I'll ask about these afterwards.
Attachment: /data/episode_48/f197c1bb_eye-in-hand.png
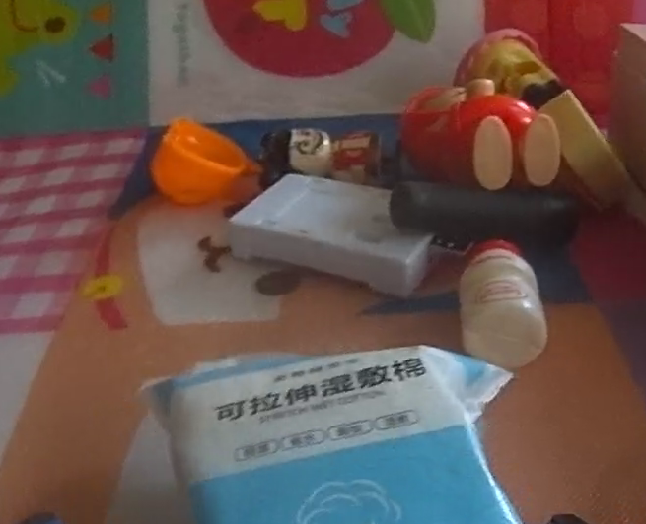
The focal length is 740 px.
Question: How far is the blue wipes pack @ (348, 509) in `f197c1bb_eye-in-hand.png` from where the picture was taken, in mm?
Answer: 119

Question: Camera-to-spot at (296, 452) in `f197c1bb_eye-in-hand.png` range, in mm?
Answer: 129

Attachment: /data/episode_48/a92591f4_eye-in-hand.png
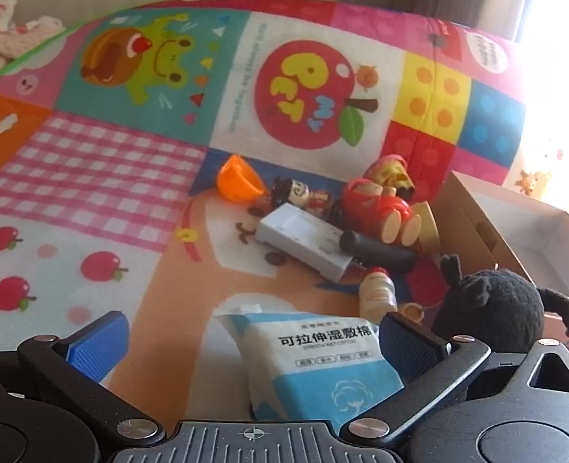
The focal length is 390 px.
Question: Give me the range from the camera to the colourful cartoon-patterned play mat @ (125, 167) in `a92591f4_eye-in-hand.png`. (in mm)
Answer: 362

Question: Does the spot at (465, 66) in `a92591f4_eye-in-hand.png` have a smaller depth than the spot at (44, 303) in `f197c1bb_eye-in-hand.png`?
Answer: Nope.

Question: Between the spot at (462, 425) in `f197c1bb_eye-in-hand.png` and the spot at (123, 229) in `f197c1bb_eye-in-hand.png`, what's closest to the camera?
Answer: spot at (462, 425) in `f197c1bb_eye-in-hand.png`

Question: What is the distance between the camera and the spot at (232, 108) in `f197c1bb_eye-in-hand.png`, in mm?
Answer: 427

